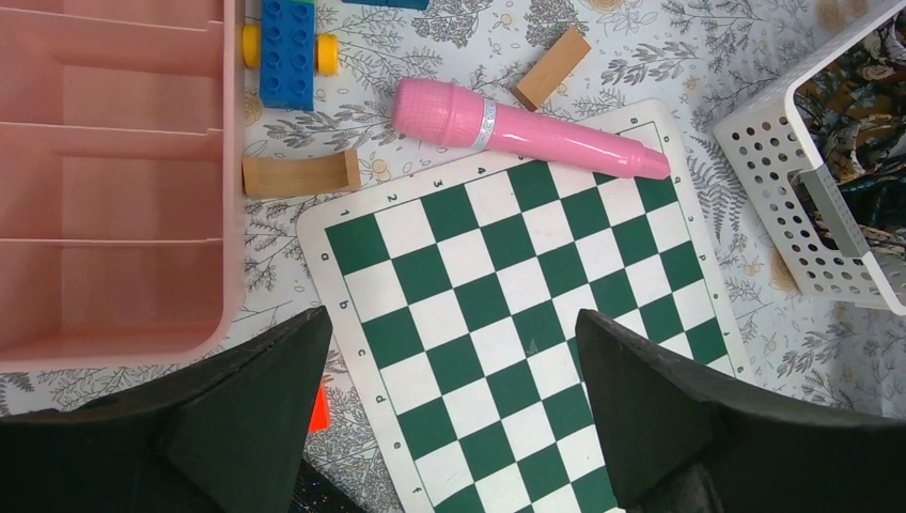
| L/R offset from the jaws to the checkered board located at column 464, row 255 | 0.9 cm to the right |
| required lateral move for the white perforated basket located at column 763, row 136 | right |
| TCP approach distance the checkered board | 15.2 cm |
